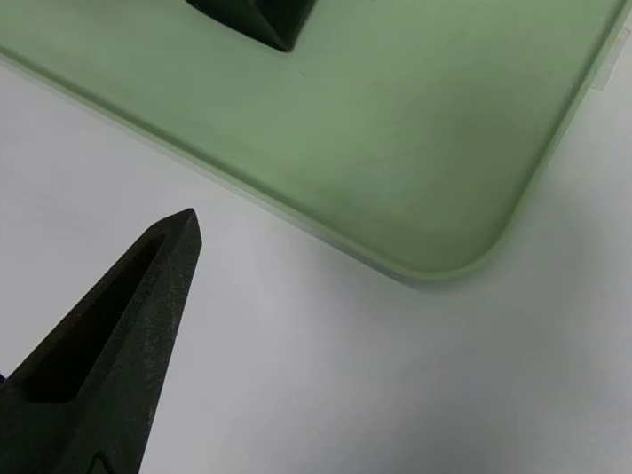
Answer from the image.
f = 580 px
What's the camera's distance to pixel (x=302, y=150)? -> 10.9 inches
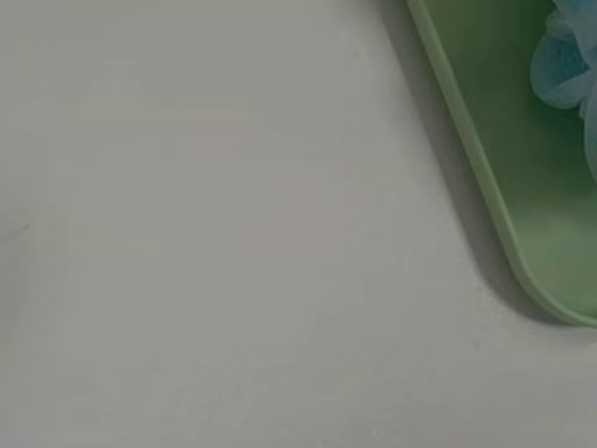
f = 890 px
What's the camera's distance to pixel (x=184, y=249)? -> 11.0 inches
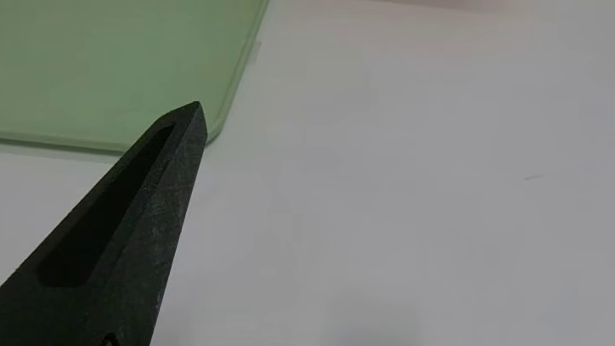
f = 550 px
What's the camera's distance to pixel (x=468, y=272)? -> 11.3 inches
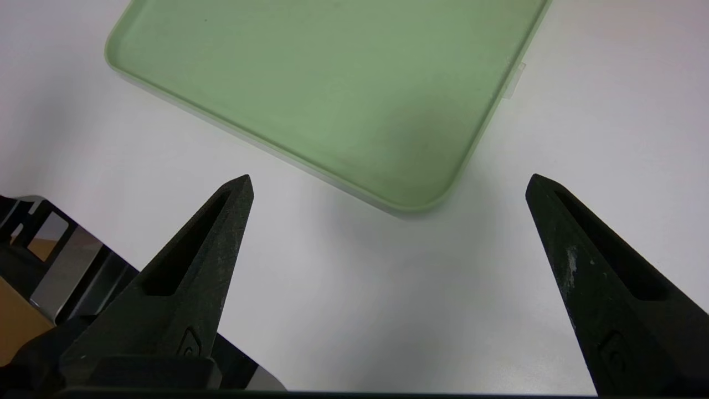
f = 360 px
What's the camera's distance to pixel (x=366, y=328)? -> 9.6 inches
